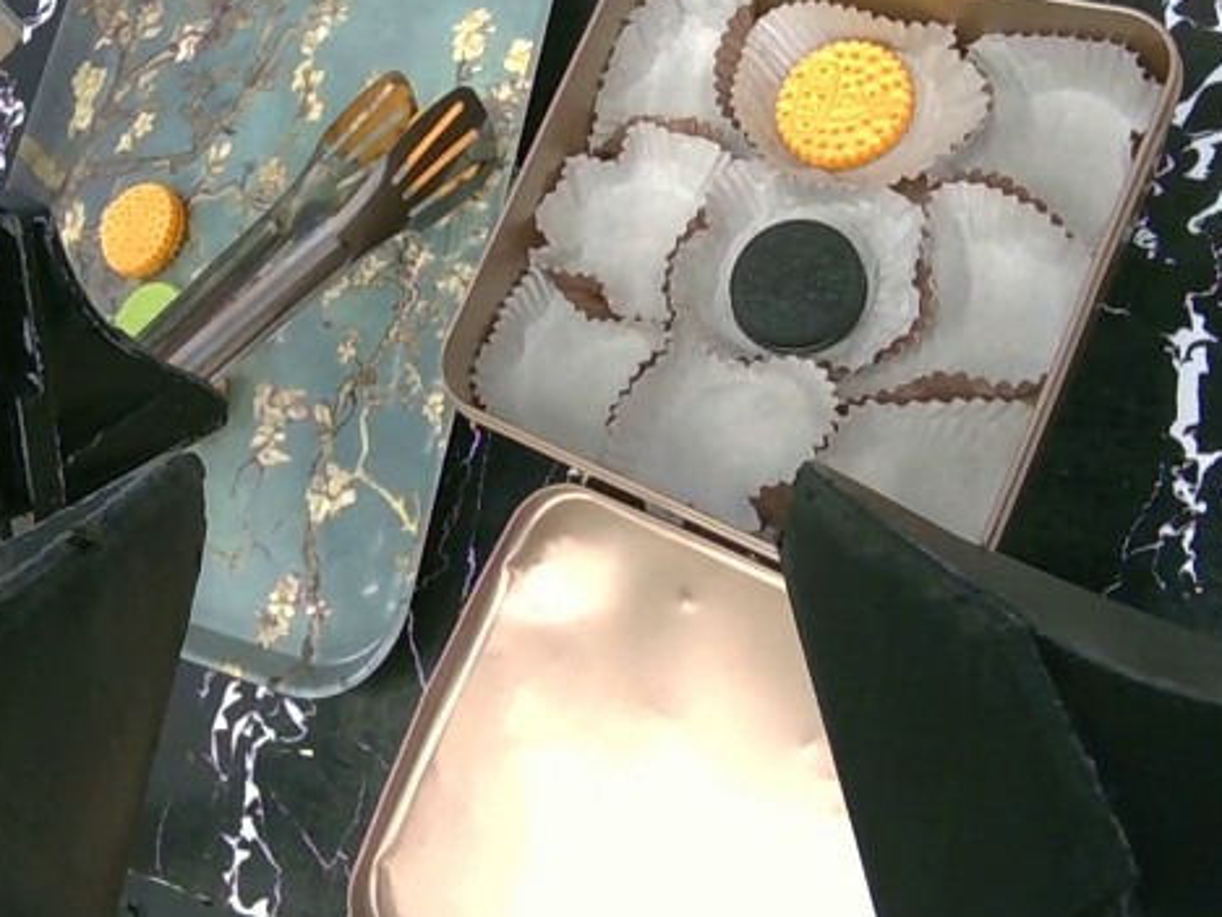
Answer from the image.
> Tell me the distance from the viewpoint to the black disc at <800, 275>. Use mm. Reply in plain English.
The camera is separated from the black disc at <800, 275> by 351 millimetres.
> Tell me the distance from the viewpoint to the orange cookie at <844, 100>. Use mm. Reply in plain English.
The camera is separated from the orange cookie at <844, 100> by 359 millimetres.
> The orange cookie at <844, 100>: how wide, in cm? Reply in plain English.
From the image, the width of the orange cookie at <844, 100> is estimated at 4.6 centimetres.
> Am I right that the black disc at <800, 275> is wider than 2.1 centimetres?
Yes
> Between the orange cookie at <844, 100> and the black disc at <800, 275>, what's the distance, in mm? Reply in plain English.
The straight-line distance between the orange cookie at <844, 100> and the black disc at <800, 275> is 66 millimetres.
